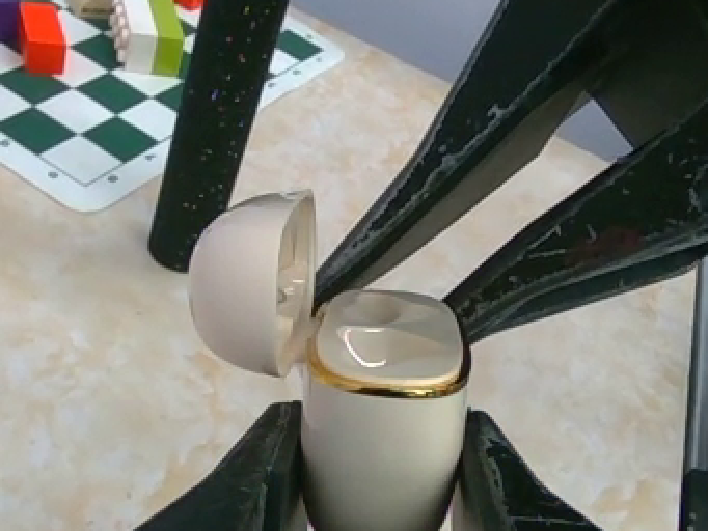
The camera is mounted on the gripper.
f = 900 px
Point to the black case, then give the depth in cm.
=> The camera can't see the black case from here.
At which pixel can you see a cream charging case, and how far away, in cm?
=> column 389, row 364, 11 centimetres
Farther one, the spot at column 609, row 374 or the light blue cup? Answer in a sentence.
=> This image doesn't seem to have a light blue cup in it.
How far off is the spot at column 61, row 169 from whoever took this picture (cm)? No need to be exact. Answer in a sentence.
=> I'd estimate 56 centimetres.
